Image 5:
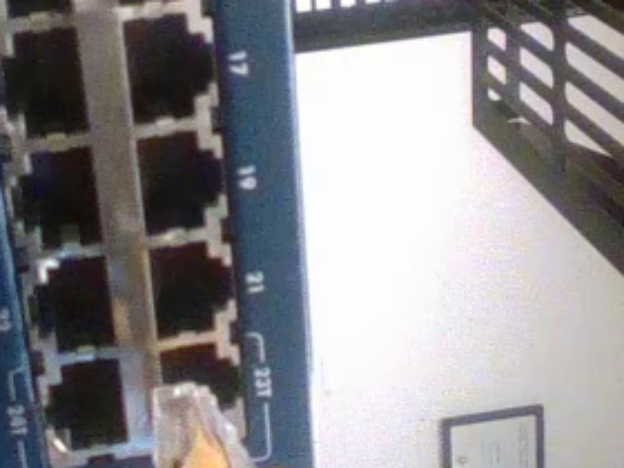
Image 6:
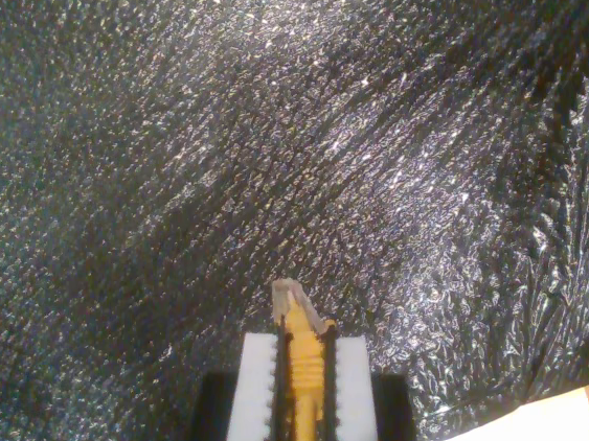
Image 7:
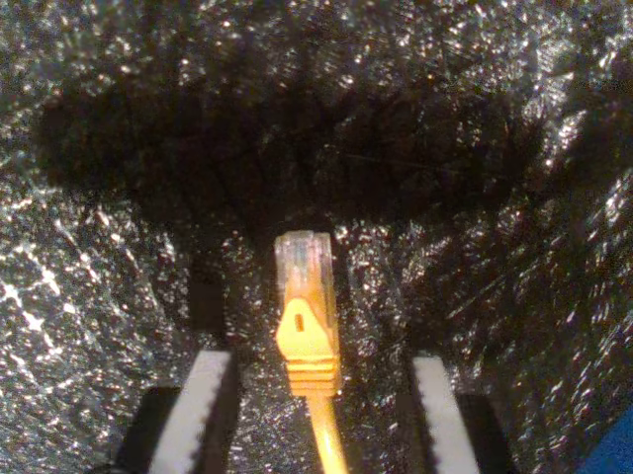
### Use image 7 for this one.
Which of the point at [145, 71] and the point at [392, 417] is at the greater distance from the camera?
Probably the point at [392, 417].

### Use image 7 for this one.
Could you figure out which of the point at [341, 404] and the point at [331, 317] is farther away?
the point at [341, 404]

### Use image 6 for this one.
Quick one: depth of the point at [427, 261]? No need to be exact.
About 0.3 metres.

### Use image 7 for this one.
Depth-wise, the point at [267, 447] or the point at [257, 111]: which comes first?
I'd say the point at [257, 111].

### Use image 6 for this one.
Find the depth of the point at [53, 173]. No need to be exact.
Estimated at 0.3 metres.

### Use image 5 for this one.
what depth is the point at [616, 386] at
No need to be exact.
Somewhere near 3.2 metres.

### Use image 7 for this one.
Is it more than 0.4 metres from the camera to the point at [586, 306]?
No

